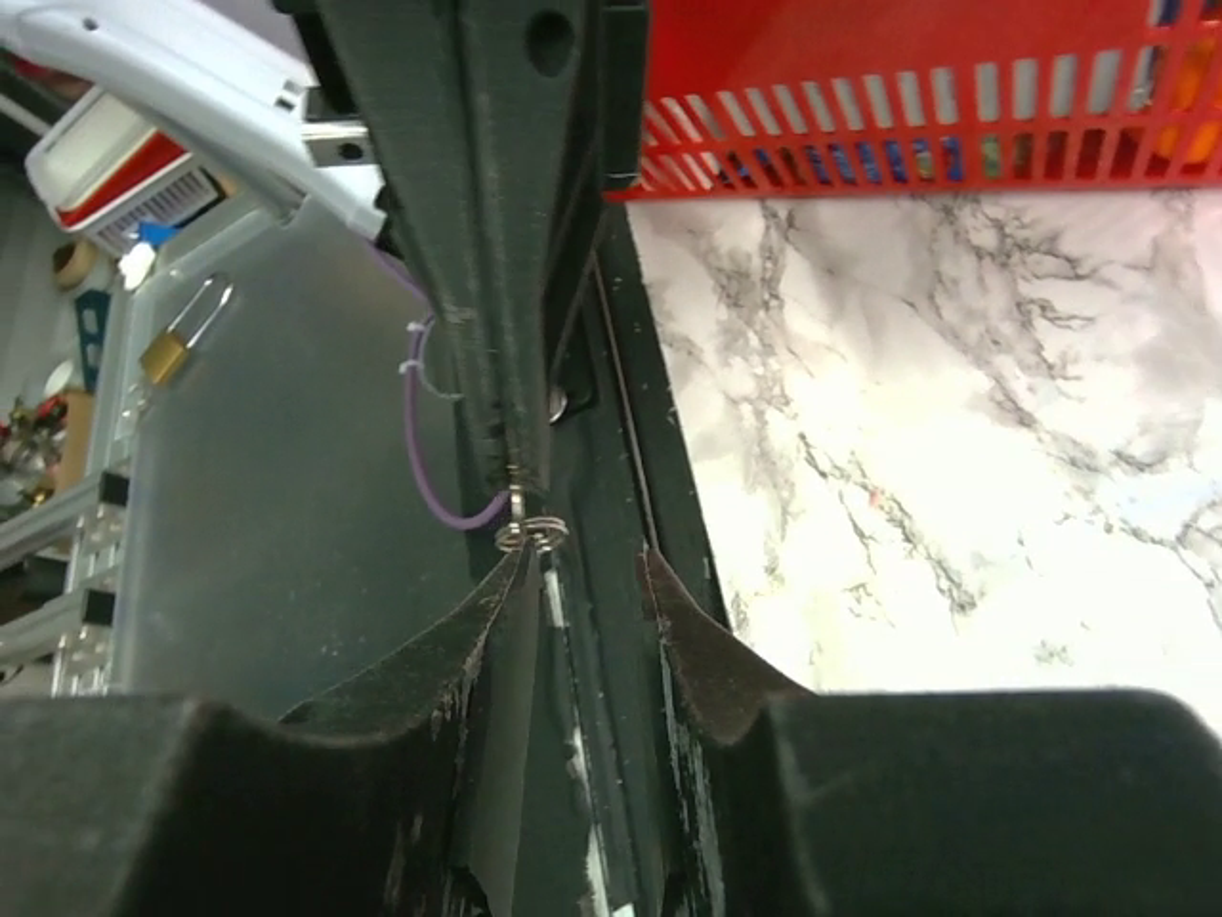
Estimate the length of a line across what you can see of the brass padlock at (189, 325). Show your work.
Real size ≈ 12.5 cm
Edge pixels: (147, 378), (226, 280)
Apparent size = √((226 - 147)² + (378 - 280)²) = 126 px
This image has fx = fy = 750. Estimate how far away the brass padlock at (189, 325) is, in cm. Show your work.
Distance = focal length · real size / apparent size = 750 · 12.5 / 126 = 74.4 cm
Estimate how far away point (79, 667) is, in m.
0.649
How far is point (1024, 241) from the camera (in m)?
0.393
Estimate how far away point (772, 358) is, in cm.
43.9
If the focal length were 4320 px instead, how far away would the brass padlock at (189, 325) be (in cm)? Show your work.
Distance = focal length · real size / apparent size = 4320 · 12.5 / 126 = 428.6 cm
